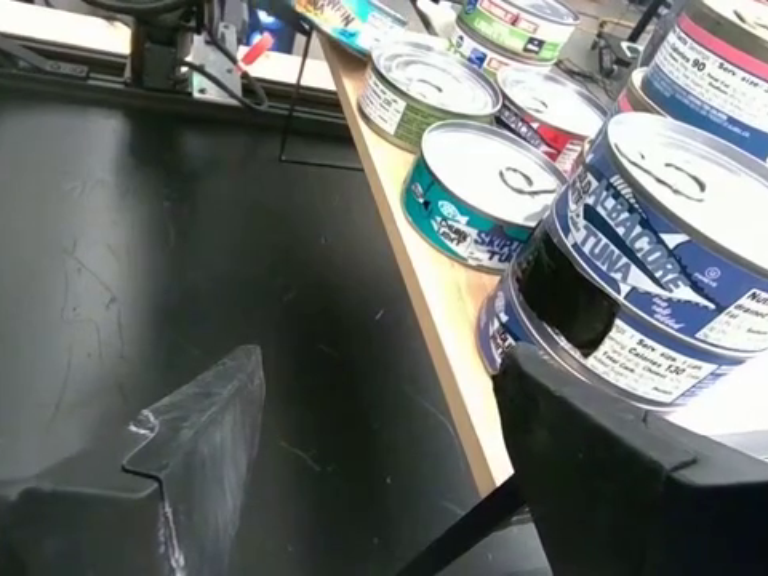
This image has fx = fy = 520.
**Question:** The blue-and-red labelled tin located at 749,77 is where the can located at 700,234 needs to go. Does it have to move closer to the camera or farther from the camera?
(A) closer
(B) farther
**Answer:** B

**Question:** Does the teal tin located at 482,186 need to move down or up in the image so that it reaches the blue-and-red labelled tin located at 749,77?
(A) down
(B) up
**Answer:** B

**Question:** Which direction, right or left, takes the gripper closer to the can located at 700,234?
(A) right
(B) left
**Answer:** A

**Question:** Keeping the blue-and-red labelled tin located at 749,77 where it is, which way must the teal tin located at 482,186 be moved to reach it, right or left?
(A) left
(B) right
**Answer:** B

**Question:** The blue-and-red labelled tin located at 749,77 is the goal: which vertical direction on screen gets the can located at 700,234 there?
(A) down
(B) up
**Answer:** B

**Question:** If someone dragged the can located at 700,234 to the teal tin located at 482,186, would that drag bring the object closer to the camera or farther from it?
(A) closer
(B) farther
**Answer:** B

